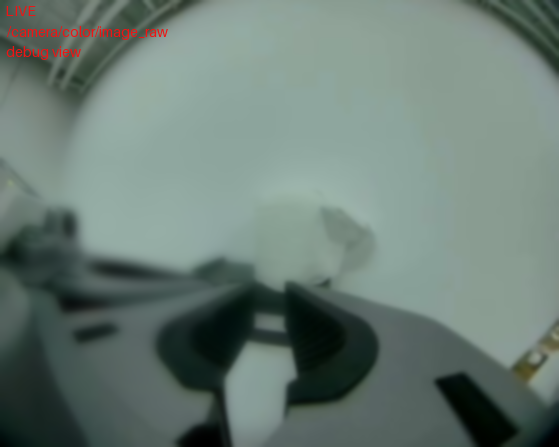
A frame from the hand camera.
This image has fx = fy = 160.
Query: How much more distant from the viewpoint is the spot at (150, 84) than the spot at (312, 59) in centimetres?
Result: 10.4 cm, approximately.
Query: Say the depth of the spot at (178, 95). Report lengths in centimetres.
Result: About 31.3 cm from the camera.
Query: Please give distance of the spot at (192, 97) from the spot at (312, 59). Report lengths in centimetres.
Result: Roughly 31.2 cm.
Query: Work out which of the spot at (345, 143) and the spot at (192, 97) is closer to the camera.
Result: The spot at (345, 143), I think.
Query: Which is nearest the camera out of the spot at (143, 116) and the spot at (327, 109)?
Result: Closer: the spot at (327, 109)
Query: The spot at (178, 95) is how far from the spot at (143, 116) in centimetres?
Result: About 16.3 cm, straight-line.
